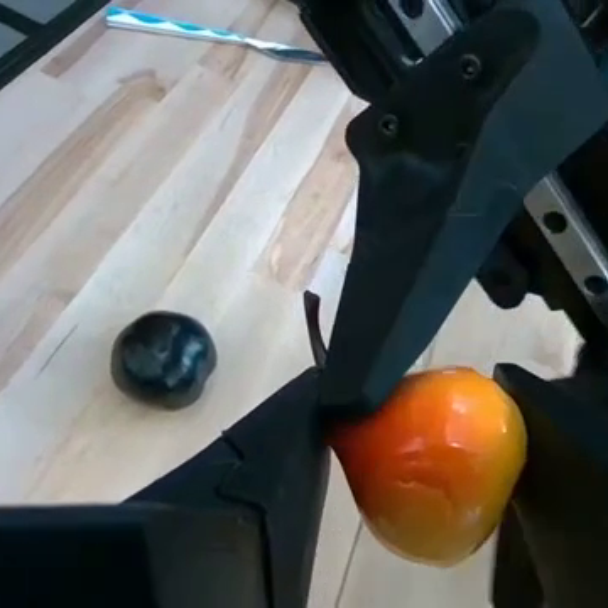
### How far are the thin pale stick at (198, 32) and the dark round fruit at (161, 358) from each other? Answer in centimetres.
Looks like 34.9 centimetres.

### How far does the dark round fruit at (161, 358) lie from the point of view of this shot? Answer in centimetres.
Looks like 30.5 centimetres.

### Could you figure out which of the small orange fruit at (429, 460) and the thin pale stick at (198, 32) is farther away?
That's the thin pale stick.

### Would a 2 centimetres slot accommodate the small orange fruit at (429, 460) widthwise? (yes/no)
no

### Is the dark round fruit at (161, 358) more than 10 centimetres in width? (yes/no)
no

